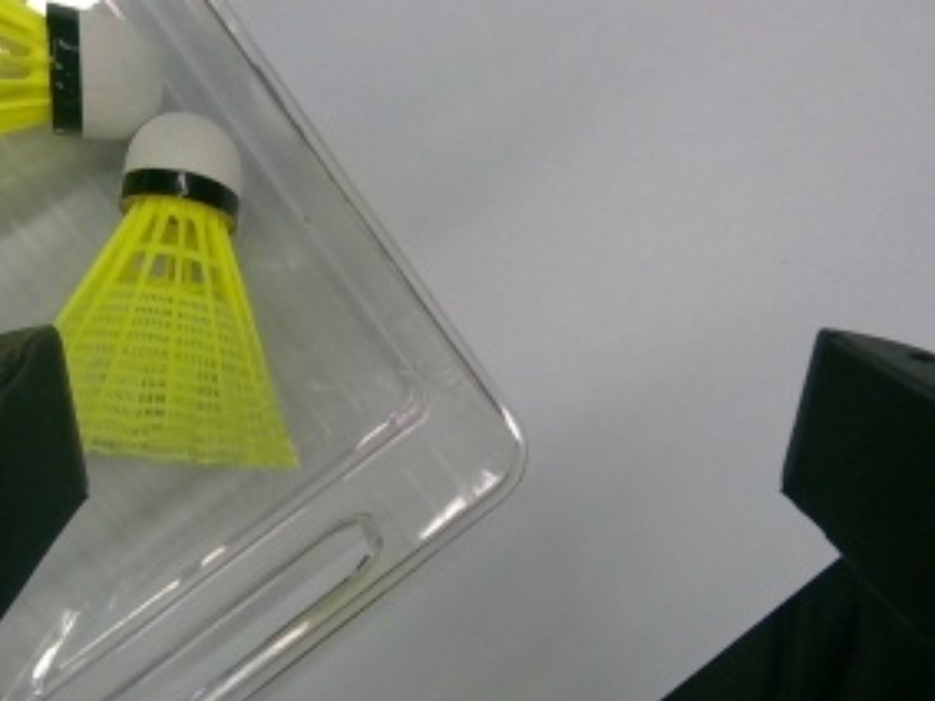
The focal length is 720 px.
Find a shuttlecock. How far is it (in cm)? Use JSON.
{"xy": [166, 362], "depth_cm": 14.3}
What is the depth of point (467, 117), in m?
0.193
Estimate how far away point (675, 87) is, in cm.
20.3
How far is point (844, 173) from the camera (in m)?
0.219
